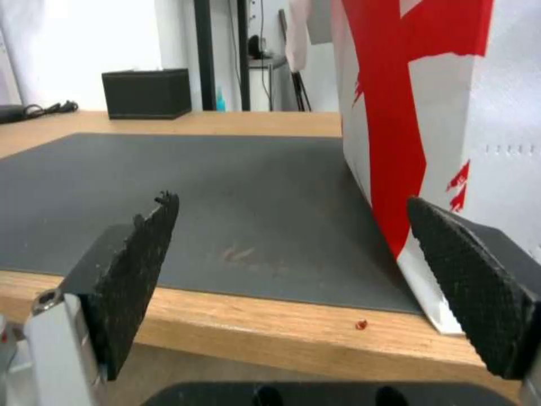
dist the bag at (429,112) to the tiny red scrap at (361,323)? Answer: That's roughly 0.120 meters.
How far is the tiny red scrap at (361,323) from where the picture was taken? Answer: Estimated at 0.203 meters.
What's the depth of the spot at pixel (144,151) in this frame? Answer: The spot at pixel (144,151) sits about 0.520 meters away.
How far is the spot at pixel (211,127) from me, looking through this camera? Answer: Looks like 0.666 meters.
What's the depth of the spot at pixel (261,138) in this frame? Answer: Looks like 0.570 meters.
